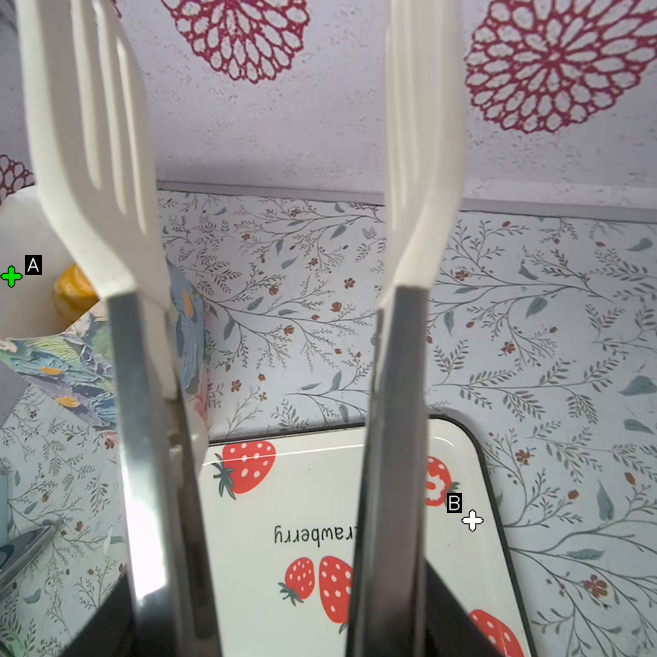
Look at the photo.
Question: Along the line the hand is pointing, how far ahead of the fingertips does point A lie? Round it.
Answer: Point A is 33cm ahead.

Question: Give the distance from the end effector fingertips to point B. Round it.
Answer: Around 35cm to point B.

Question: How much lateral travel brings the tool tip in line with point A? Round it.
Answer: Maybe 29cm left.

